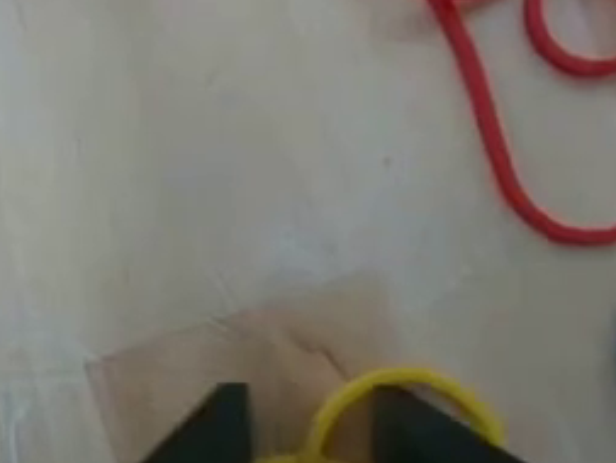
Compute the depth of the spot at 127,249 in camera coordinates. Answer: 110mm.
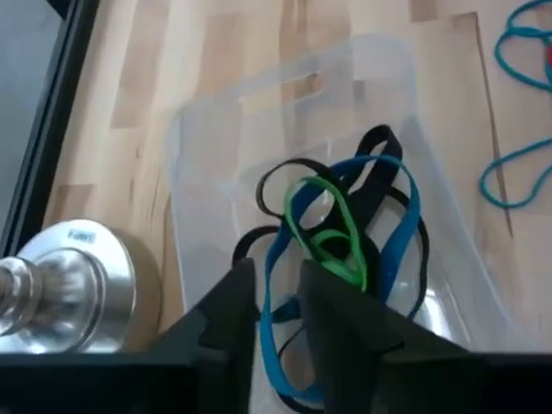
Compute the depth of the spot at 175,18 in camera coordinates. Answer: 364mm.
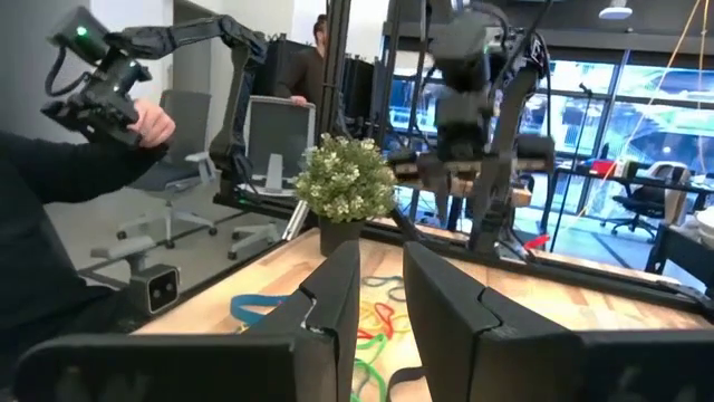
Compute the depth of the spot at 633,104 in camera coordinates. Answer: 3770mm.
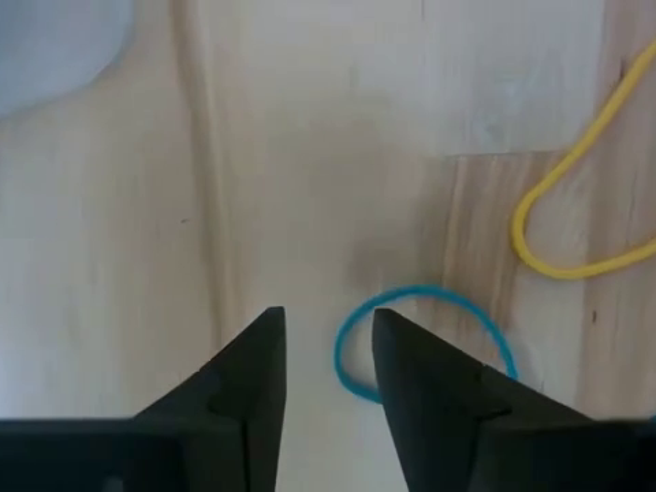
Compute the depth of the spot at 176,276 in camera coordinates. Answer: 120mm.
